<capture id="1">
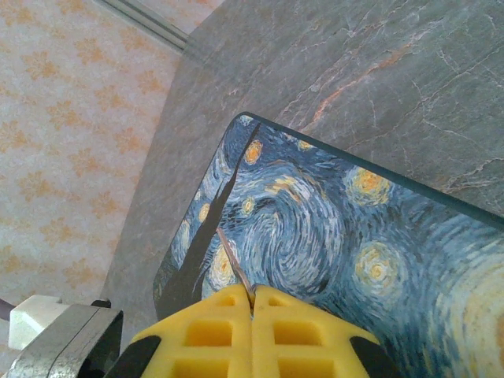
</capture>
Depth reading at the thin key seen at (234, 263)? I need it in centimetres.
roughly 13.0 centimeters
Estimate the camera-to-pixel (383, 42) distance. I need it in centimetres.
roughly 20.9 centimeters
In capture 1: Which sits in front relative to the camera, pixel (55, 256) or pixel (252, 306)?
pixel (252, 306)
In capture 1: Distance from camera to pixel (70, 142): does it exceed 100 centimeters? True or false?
false
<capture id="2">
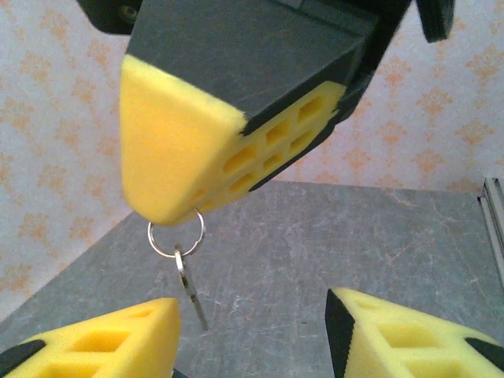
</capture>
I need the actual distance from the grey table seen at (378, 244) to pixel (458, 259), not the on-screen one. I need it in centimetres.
roughly 11.0 centimeters
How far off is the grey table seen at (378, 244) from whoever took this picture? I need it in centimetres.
roughly 50.6 centimeters
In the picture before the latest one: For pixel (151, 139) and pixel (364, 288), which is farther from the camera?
pixel (151, 139)
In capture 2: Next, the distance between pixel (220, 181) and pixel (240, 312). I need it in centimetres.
roughly 39.9 centimeters
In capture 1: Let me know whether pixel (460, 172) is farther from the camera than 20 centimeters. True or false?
false
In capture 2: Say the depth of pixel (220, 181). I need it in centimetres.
roughly 8.2 centimeters
